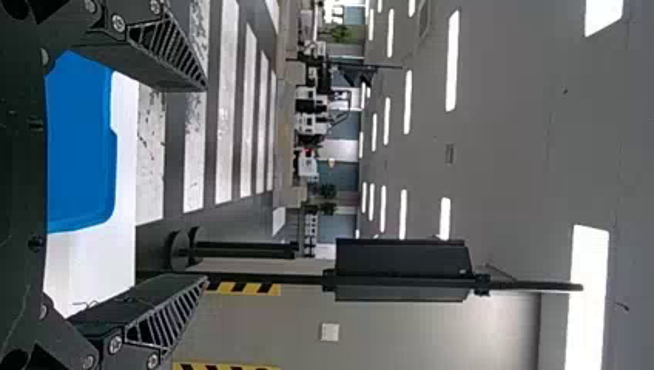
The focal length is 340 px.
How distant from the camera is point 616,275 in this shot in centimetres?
178.8

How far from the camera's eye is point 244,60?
13.713 feet

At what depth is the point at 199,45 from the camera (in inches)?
108.01

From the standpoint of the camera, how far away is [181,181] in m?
2.541

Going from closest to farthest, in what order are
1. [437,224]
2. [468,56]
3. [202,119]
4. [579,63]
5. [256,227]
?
[579,63] → [202,119] → [468,56] → [437,224] → [256,227]

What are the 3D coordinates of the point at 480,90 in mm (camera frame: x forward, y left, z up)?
(3621, -1669, 1023)

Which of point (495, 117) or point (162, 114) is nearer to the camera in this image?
point (162, 114)

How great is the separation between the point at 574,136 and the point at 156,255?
2.862 m

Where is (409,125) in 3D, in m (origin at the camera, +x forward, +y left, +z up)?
(6.664, -1.639, 1.163)

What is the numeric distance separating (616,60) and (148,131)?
2773 mm

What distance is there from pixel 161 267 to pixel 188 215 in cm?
53.0

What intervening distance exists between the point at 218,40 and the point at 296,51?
467.3 centimetres

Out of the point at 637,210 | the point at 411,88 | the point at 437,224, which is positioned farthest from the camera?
the point at 411,88

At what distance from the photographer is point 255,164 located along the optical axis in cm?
504.1

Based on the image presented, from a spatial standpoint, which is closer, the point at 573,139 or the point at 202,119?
the point at 573,139

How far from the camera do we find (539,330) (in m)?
2.416

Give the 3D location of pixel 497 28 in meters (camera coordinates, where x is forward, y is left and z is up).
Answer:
(3.299, -1.695, 1.552)

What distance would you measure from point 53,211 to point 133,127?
0.823ft

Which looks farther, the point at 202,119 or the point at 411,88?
the point at 411,88

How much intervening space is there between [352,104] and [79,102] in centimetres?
1278.9

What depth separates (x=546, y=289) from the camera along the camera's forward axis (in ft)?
5.473

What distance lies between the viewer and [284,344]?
2438 millimetres

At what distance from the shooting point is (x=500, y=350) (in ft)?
7.935
